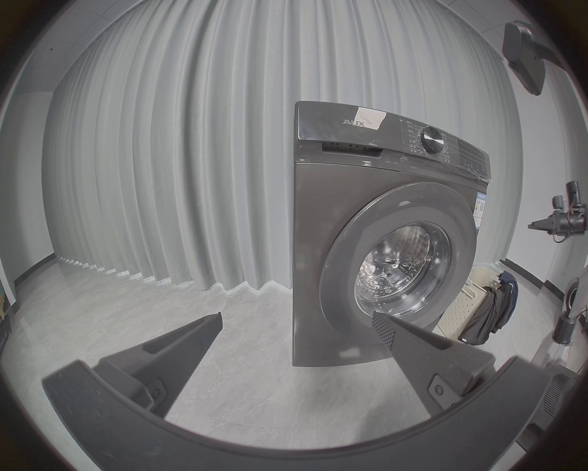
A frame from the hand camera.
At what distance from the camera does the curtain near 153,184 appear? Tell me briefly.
It's 73.0 cm away.
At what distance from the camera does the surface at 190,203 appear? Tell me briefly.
It's 79.1 cm away.
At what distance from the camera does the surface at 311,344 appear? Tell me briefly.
It's 45.8 cm away.
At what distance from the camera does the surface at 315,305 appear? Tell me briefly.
It's 39.5 cm away.
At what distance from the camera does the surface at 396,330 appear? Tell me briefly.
It's 7.2 cm away.
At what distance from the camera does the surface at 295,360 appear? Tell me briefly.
It's 50.0 cm away.
